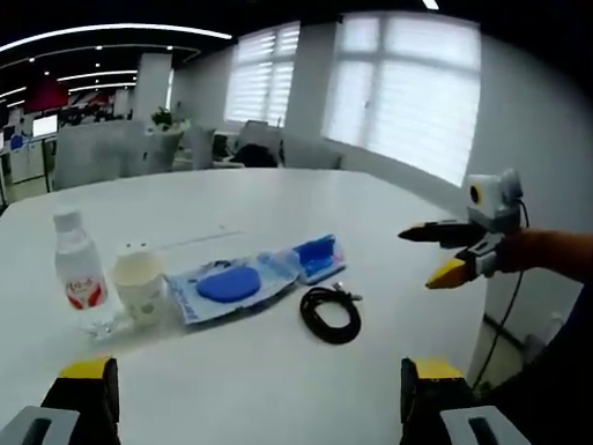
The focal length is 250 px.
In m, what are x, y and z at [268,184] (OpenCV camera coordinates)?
(-0.103, -0.144, 0.914)

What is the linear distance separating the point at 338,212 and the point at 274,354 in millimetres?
545

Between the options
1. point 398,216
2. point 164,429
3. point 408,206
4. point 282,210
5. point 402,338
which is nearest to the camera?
point 164,429

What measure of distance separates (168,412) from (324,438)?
0.177 m

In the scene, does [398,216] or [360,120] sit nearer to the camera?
[398,216]

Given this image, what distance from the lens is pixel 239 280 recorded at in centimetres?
39.5

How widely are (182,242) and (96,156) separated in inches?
33.44

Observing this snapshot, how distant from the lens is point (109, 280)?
1.100ft

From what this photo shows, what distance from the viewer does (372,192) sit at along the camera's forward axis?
1070 mm

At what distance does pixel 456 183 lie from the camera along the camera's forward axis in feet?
5.850

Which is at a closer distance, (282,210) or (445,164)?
(282,210)

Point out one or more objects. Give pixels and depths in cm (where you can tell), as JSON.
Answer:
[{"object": "blue pack", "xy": [316, 257], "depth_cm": 49.9}, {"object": "coiled black cable", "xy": [330, 313]}, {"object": "paper cup", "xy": [139, 282], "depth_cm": 24.8}, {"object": "white table", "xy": [258, 438], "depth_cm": 18.1}, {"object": "blue disc", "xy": [229, 286], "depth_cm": 37.7}, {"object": "clear water bottle", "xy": [80, 271]}]

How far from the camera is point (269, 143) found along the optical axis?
2.610 metres

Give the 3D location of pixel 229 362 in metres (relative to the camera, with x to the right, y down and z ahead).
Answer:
(-0.082, 0.176, 0.265)

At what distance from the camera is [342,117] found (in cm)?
257.4

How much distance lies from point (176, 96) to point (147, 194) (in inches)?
237.54

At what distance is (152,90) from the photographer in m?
4.329

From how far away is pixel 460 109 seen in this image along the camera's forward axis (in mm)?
1615
